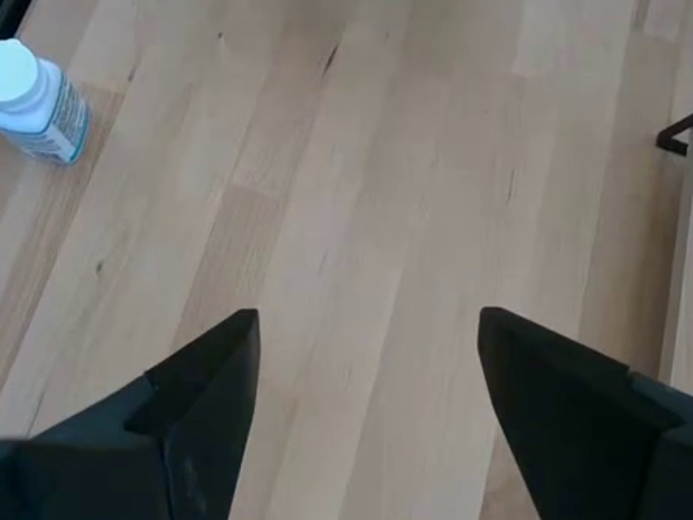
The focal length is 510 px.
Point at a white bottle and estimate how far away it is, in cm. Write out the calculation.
Position in the image: (36, 107)
Edges: (1, 133), (58, 67)
Size in the image = √((58 − 1)² + (133 − 67)²) = 87 px
Physical size ≈ 5.3 cm
Distance from the camera = focal length × physical size / size in the image = 510 × 5.3 / 87 = 31.1 cm
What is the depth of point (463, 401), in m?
0.360
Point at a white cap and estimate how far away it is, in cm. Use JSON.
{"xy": [5, 81], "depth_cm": 29.0}
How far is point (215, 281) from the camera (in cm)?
36.0
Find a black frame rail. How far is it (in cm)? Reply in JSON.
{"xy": [675, 128], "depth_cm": 40.0}
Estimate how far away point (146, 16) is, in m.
0.396
